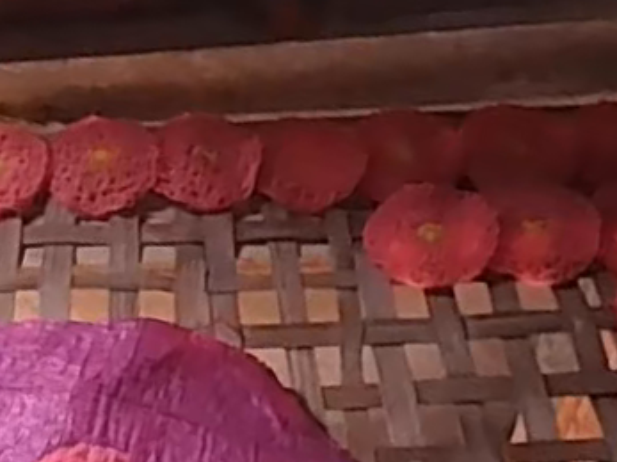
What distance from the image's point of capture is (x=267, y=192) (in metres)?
0.713

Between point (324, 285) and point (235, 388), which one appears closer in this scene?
point (235, 388)

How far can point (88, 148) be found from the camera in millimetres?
716

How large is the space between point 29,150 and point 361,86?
1.217 ft

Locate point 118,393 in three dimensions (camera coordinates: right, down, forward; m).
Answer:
(-0.100, 0.086, 0.565)

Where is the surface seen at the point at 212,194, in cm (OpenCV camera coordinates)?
(-6.3, -2.4, 71.0)

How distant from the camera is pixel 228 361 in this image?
1.971 ft

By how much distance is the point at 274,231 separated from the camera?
0.701m

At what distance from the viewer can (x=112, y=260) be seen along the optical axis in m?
0.678

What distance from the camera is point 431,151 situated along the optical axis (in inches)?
28.69

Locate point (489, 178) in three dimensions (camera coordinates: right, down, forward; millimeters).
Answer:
(116, -34, 727)

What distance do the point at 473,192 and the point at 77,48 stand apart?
0.452m

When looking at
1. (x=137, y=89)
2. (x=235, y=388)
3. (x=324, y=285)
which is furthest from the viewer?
(x=137, y=89)

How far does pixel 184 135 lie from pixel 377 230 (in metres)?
0.145

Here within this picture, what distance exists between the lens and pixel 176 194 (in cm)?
71.0

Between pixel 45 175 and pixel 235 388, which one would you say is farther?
pixel 45 175

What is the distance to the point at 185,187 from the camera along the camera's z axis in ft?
2.329

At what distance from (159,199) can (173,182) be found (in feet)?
0.050

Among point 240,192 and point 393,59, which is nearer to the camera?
point 240,192

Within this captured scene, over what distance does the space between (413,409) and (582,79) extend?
474 mm

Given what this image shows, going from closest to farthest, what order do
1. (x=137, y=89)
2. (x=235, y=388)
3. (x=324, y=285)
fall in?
(x=235, y=388) → (x=324, y=285) → (x=137, y=89)

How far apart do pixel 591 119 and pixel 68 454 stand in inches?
16.45

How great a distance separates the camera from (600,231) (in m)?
0.695
